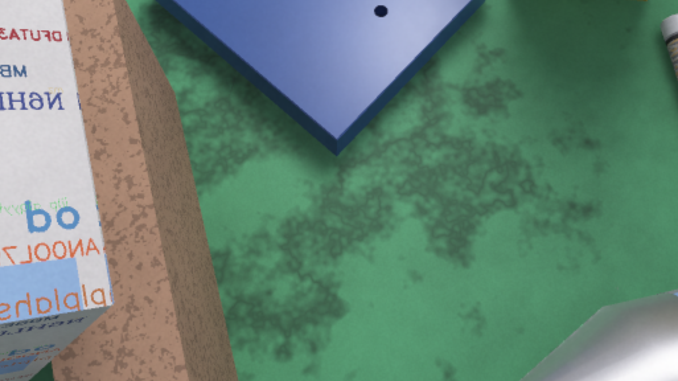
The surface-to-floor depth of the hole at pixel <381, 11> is 0.7 centimeters.
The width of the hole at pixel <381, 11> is 0.6 centimeters.
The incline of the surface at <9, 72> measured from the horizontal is 32 deg.
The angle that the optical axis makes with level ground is 74 deg.
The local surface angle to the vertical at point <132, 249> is 90 deg.
